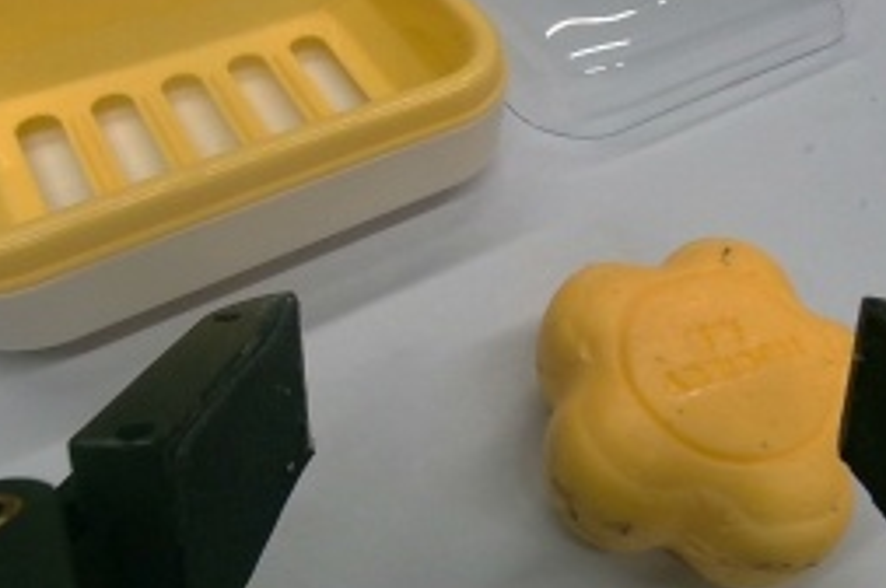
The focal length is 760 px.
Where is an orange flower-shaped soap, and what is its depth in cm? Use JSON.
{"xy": [698, 407], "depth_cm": 12.3}
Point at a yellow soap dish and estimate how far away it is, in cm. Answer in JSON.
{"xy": [169, 99], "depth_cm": 19.5}
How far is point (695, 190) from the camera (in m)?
0.20
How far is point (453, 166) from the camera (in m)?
0.17
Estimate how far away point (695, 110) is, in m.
0.22
